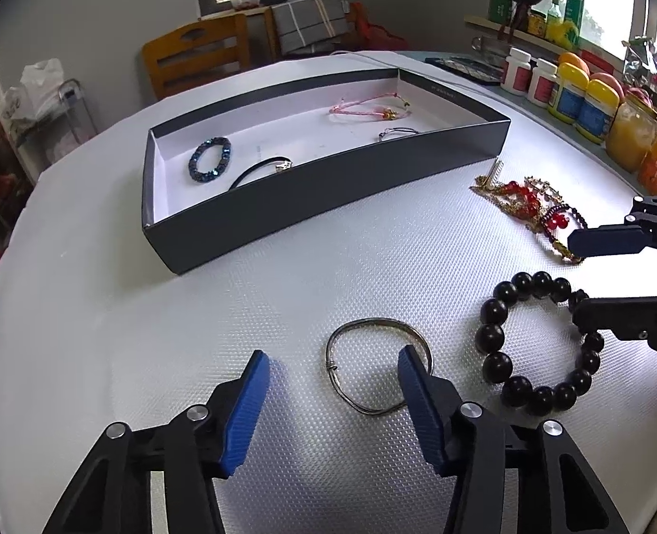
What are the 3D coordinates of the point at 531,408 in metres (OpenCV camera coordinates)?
(0.091, 0.062, 0.096)

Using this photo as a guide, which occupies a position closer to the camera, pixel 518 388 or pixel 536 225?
pixel 518 388

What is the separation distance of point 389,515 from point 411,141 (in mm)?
202

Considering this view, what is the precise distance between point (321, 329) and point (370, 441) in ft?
0.18

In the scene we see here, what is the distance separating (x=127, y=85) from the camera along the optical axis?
0.80 meters

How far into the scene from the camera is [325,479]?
0.09 m

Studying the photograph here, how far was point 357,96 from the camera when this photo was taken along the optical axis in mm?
304

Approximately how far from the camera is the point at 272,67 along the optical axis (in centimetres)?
46.8

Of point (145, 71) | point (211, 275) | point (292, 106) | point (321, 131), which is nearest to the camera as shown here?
point (211, 275)

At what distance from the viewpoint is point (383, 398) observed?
0.373 ft

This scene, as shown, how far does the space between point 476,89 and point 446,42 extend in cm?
78.4

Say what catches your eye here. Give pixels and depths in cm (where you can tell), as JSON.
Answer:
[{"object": "blue bead bracelet", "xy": [210, 159]}, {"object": "black cord", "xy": [259, 172]}, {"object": "silver bangle", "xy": [375, 366]}, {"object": "dark open box", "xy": [335, 192], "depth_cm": 17.7}, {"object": "pink string bracelet", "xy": [373, 107]}, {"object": "wooden chair", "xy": [192, 59], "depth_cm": 83.0}]

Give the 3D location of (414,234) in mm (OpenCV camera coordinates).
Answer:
(52, -20, 172)

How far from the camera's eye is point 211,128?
25.5 cm

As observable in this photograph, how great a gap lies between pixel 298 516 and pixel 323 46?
1.31 metres

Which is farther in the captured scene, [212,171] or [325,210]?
[212,171]

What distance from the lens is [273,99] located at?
10.42 inches

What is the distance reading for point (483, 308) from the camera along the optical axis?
127 mm
